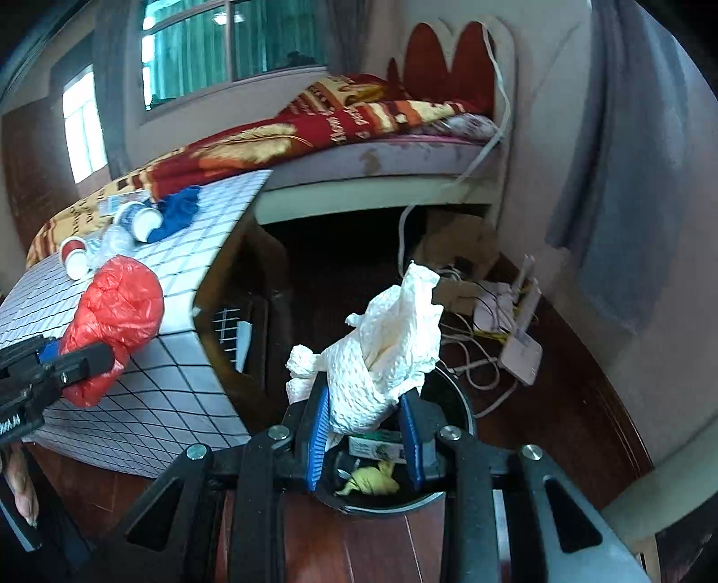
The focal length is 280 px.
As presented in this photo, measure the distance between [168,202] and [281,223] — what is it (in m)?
0.577

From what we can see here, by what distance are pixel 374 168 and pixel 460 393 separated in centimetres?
61.2

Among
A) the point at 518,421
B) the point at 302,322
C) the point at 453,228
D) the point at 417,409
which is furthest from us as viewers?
the point at 453,228

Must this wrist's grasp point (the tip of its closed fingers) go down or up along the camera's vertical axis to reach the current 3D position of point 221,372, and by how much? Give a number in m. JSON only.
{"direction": "down", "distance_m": 0.023}

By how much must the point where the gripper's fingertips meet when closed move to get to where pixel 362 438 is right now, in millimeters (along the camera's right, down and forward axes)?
(-1, 206, 345)

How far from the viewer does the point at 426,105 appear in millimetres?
622

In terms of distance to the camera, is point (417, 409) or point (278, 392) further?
point (278, 392)

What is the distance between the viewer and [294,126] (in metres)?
0.590

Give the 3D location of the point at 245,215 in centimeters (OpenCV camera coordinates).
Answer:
(-16.5, -13.4, 35.1)

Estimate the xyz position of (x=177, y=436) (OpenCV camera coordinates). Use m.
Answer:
(-0.246, 0.169, 0.277)

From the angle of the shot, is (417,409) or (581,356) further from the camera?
(581,356)

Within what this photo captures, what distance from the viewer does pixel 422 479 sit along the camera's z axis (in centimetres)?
6.6

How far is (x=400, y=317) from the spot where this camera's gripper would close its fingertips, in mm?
44

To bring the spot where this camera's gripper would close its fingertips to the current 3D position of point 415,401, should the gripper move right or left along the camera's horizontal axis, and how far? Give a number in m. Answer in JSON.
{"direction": "right", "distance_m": 0.019}

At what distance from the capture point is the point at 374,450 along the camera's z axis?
1.549ft

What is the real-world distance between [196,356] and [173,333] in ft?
0.097

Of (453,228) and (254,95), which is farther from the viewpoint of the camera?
(254,95)

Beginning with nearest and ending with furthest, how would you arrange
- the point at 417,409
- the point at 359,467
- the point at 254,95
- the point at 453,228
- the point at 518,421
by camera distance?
the point at 417,409 → the point at 359,467 → the point at 518,421 → the point at 453,228 → the point at 254,95

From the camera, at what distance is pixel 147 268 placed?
0.135 metres

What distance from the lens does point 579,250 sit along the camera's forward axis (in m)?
0.417

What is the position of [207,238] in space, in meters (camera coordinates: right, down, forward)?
(-0.182, -0.083, 0.282)

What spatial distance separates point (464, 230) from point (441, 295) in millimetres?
287

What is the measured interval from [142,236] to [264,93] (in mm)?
1932

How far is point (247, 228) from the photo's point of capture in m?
0.354

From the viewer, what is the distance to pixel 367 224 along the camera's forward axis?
1.163 metres

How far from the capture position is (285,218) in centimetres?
73.5

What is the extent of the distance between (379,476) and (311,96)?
5.813 ft
